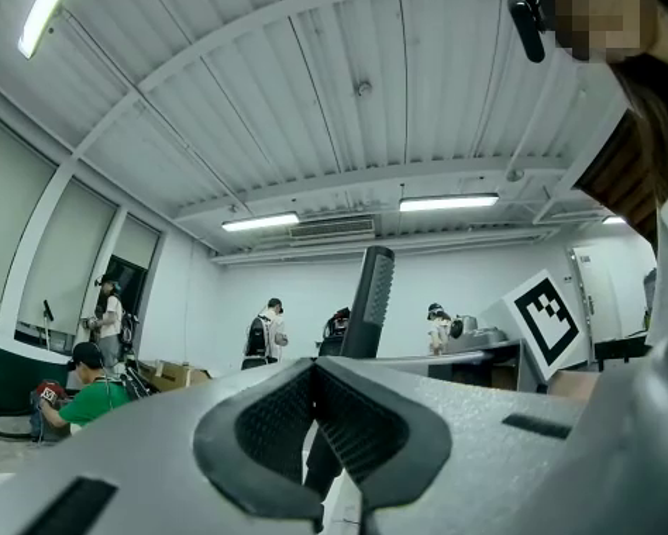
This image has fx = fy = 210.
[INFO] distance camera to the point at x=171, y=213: 2734 mm
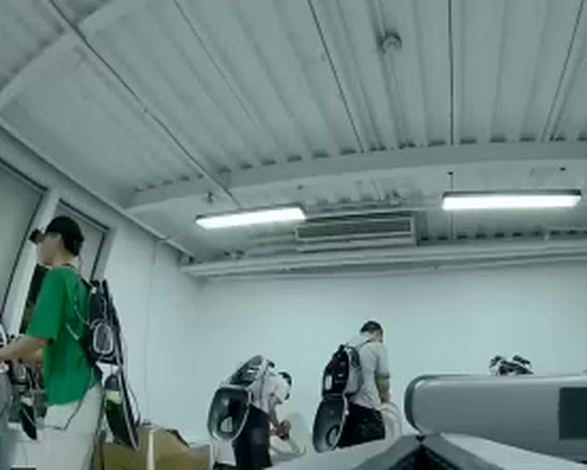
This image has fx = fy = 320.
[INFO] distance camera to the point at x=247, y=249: 4514 mm
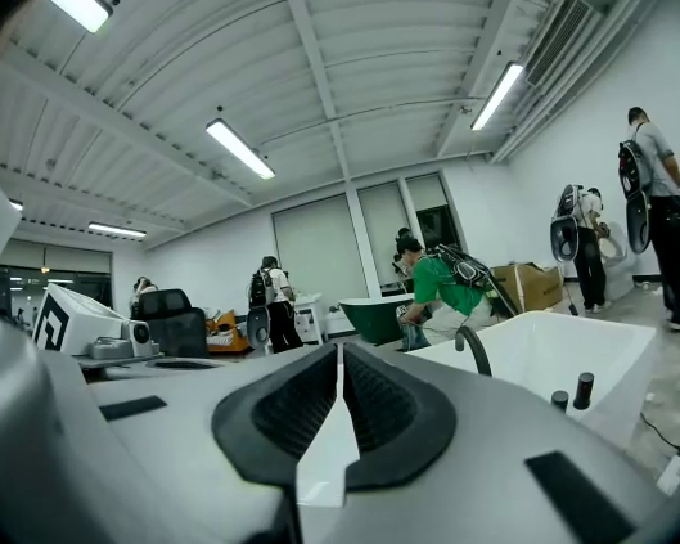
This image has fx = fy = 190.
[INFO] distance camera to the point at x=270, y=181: 3105 mm
